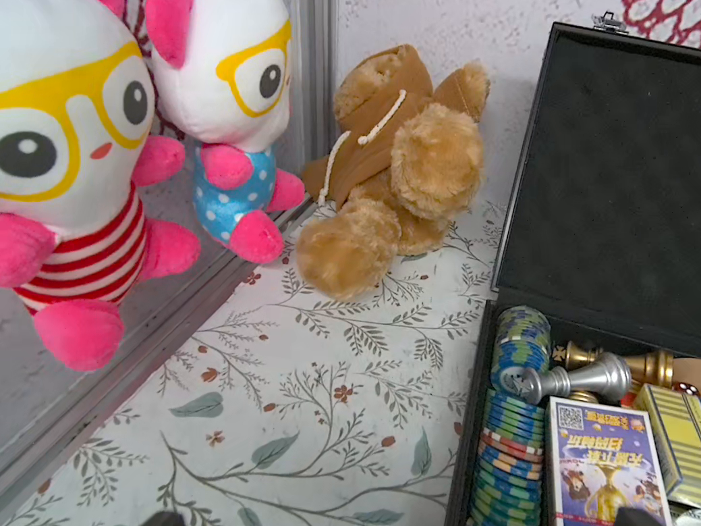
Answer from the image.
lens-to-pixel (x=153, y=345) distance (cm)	35
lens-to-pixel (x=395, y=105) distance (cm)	41
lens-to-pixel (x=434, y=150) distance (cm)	28
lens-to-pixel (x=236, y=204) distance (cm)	36
